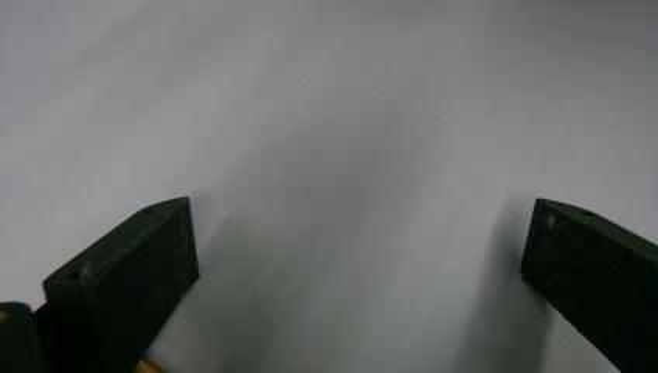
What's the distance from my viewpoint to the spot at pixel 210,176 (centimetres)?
Somewhere near 10.9 centimetres.
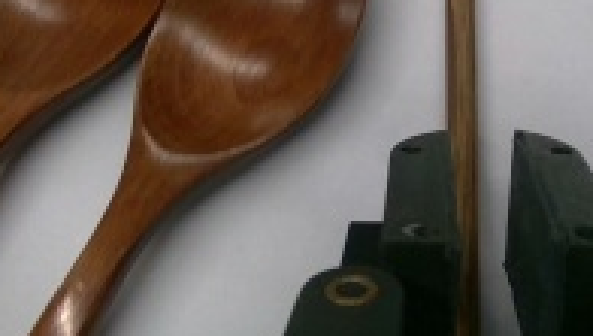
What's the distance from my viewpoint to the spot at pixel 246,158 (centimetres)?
Somewhere near 13.1 centimetres.
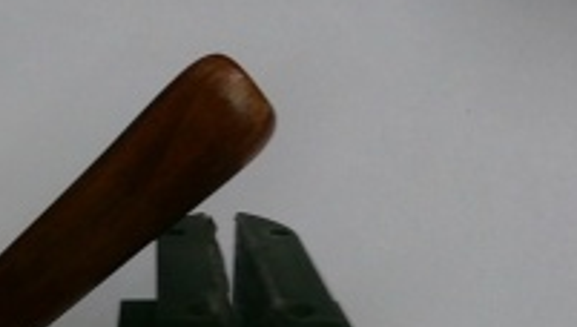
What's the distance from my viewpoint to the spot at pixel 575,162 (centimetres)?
Somewhere near 20.8 centimetres.
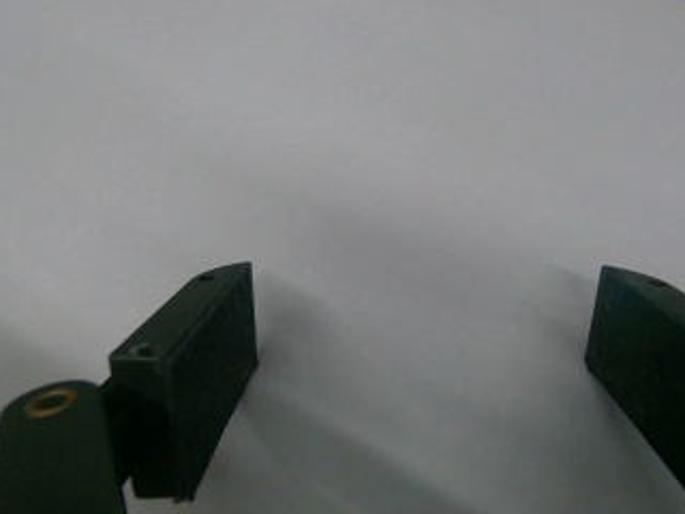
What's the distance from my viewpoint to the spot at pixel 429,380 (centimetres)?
Somewhere near 9.9 centimetres.
